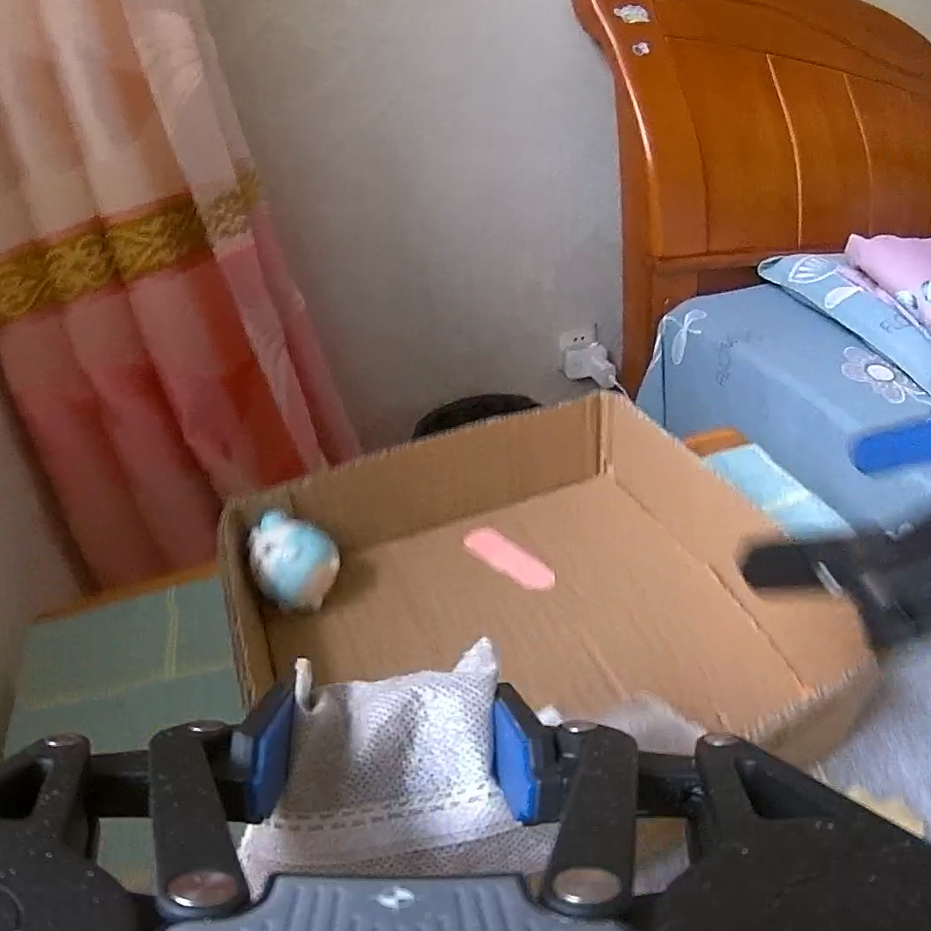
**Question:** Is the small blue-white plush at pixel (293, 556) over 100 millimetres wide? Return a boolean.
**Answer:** false

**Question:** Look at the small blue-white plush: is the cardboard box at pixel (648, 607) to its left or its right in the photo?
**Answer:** right

